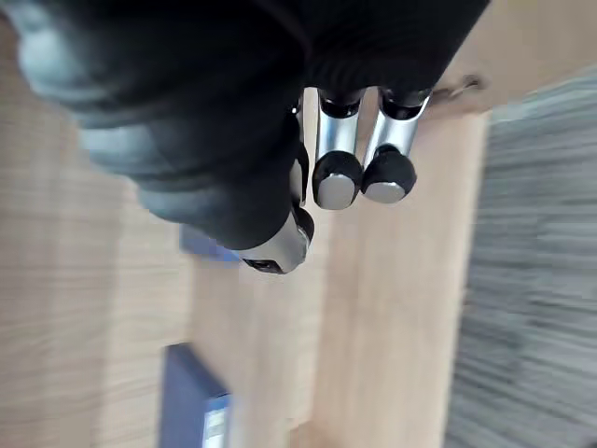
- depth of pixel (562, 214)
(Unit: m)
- It's 0.484 m away.
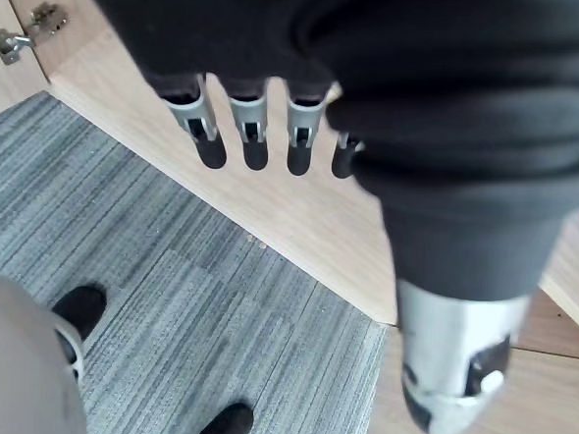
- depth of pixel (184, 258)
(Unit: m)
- It's 0.577 m away.
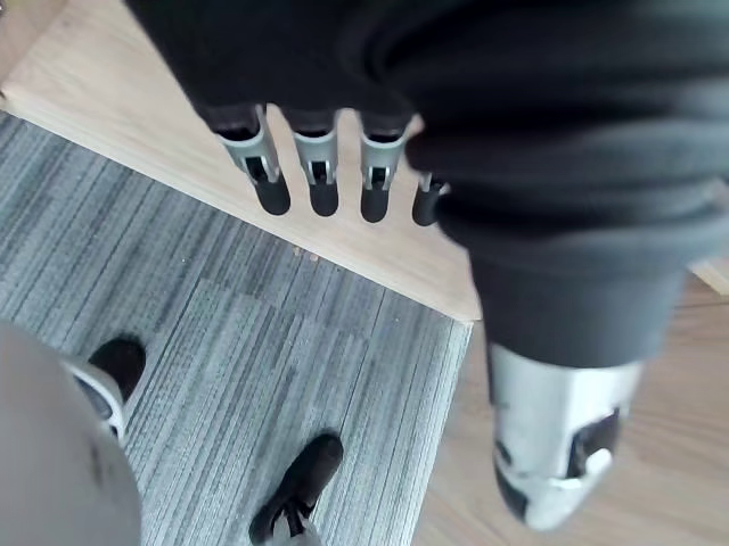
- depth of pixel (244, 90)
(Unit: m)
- It's 0.070 m away.
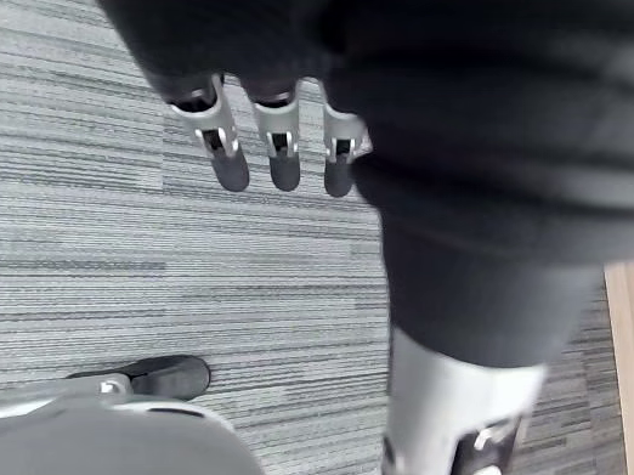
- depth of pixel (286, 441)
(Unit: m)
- It's 0.585 m away.
